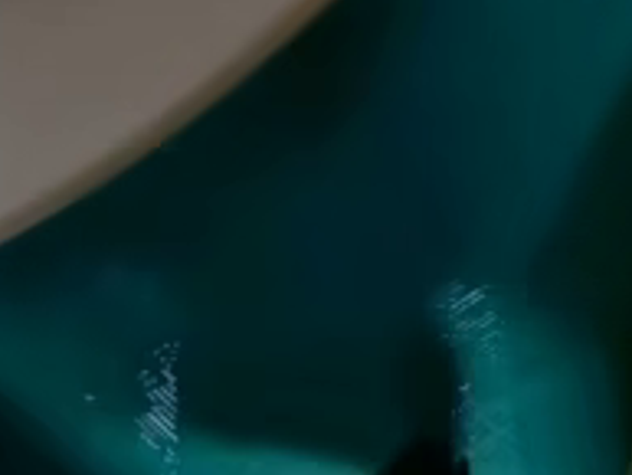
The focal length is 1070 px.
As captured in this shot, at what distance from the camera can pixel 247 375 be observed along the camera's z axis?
0.099 metres

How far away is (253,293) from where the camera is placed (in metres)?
0.096

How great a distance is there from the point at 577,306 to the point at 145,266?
0.037m

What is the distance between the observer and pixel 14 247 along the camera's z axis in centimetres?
9.5

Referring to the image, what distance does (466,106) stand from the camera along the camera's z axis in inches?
3.45

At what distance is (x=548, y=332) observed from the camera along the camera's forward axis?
0.316 feet

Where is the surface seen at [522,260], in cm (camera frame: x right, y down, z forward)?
(1.8, 0.2, 9.4)

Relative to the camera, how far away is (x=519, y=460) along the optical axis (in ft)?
0.336

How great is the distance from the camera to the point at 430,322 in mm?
97

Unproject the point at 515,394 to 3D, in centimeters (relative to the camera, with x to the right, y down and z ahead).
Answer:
(1.9, 1.5, 9.9)

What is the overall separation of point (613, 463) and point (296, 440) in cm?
3.0

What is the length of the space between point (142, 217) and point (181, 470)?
0.082 feet

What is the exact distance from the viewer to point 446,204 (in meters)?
0.092

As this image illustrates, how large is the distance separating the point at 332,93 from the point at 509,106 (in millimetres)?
14

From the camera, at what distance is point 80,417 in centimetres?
10.2

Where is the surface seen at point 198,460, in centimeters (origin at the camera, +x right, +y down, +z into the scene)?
(-1.0, 2.0, 10.3)
